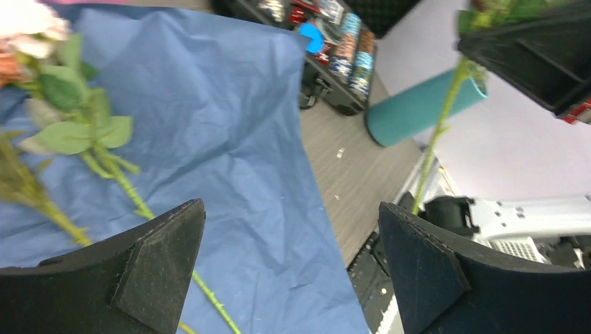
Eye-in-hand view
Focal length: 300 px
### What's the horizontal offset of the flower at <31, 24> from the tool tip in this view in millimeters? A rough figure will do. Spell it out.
left: two hundred twenty-nine millimetres

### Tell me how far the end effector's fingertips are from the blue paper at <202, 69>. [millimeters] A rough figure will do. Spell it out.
two hundred seventy-five millimetres

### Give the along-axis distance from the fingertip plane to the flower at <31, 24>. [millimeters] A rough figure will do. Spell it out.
one hundred eighty-five millimetres

